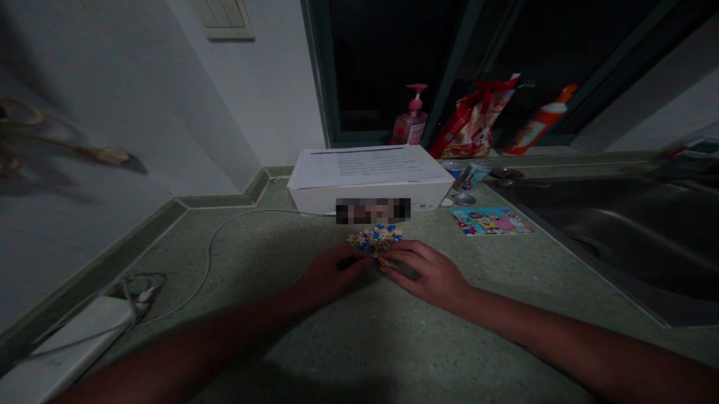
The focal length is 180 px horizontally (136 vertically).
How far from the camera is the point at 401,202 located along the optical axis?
40.4cm

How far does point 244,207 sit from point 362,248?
35.0 cm

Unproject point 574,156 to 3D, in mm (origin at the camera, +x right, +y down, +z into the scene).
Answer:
(786, -221, 677)

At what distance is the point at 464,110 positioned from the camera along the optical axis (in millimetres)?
508

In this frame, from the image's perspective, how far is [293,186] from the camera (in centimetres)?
34.9

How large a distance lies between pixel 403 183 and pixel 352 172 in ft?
0.377

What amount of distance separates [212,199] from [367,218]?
40.8 cm

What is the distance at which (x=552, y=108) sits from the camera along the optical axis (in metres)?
0.501

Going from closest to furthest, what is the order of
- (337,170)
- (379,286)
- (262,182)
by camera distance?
1. (379,286)
2. (337,170)
3. (262,182)

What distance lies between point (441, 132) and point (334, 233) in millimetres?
531

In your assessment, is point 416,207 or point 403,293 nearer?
point 403,293

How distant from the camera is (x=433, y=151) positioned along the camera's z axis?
613 mm

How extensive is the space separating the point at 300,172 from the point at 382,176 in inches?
7.22

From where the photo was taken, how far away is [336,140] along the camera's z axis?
0.627 metres

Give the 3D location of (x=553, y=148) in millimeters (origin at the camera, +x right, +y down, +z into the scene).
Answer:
(709, -262, 676)

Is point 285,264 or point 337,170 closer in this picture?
point 285,264

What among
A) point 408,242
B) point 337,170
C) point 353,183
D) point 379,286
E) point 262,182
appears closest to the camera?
point 408,242

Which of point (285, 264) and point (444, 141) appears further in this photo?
point (444, 141)

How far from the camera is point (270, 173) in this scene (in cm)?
57.5

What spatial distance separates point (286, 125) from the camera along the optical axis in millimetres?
510

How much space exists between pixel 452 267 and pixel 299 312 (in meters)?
0.233

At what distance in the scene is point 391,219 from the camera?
16.00 inches

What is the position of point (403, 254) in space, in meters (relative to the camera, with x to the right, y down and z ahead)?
(0.063, 0.100, 0.260)
